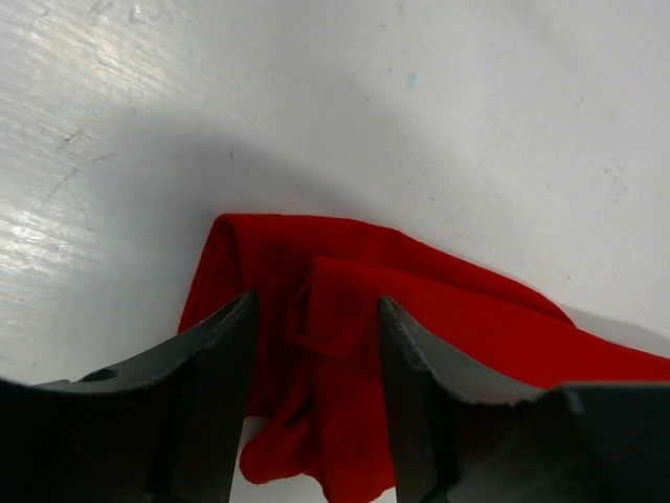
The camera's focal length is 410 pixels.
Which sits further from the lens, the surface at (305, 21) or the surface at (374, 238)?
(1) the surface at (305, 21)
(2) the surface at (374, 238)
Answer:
2
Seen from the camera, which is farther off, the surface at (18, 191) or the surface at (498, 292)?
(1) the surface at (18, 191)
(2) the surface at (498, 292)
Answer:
2
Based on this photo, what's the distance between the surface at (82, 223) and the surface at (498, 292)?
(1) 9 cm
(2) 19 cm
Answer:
2
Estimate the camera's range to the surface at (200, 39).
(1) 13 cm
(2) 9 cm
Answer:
1
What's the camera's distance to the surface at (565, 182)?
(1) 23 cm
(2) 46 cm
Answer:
1
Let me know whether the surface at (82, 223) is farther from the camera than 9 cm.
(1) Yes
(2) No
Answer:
1
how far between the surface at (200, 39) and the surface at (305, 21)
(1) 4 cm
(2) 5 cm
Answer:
1
